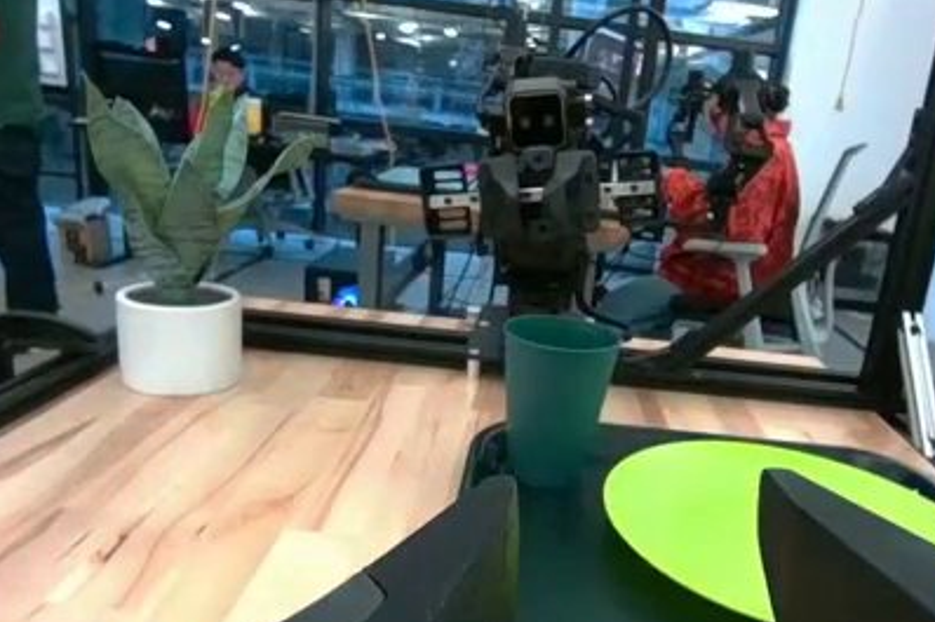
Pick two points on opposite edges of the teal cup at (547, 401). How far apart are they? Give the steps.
Actual size ≈ 6.5 cm
Edge pixels: (508, 401), (602, 401)
Size in pixels = 602 - 508 = 94 px
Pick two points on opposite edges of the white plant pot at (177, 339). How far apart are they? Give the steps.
Actual size ≈ 7.4 cm
Edge pixels: (178, 306), (178, 395)
Size in pixels = 395 - 306 = 89 px
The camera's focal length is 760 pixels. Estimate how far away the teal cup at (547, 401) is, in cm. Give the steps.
Depth = focal length * actual size / size in pixels = 760 * 6.5 / 94 = 52.6 cm
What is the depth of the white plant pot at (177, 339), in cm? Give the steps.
Depth = focal length * actual size / size in pixels = 760 * 7.4 / 89 = 63.2 cm
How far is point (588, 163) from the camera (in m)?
0.552
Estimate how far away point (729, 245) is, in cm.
222.9
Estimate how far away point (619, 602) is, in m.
0.417
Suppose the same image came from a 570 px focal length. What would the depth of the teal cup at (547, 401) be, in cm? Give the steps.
Depth = focal length * actual size / size in pixels = 570 * 6.5 / 94 = 39.4 cm
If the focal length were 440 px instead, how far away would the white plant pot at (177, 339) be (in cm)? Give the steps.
Depth = focal length * actual size / size in pixels = 440 * 7.4 / 89 = 36.6 cm
